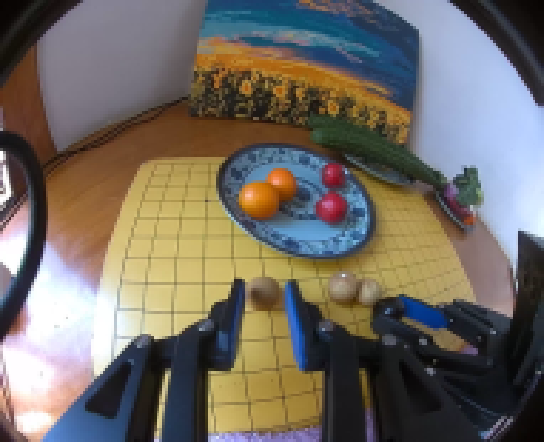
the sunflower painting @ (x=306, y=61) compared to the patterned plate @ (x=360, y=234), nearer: The patterned plate.
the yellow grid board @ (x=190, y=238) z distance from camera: 17.0 cm.
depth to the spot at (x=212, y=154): 26.0 cm.
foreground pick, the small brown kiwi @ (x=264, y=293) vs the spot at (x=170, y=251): The small brown kiwi @ (x=264, y=293).
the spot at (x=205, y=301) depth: 14.0 cm.
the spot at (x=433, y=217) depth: 27.0 cm.
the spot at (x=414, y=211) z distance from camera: 26.3 cm.
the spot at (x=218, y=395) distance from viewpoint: 10.0 cm.
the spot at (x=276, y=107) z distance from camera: 33.7 cm.
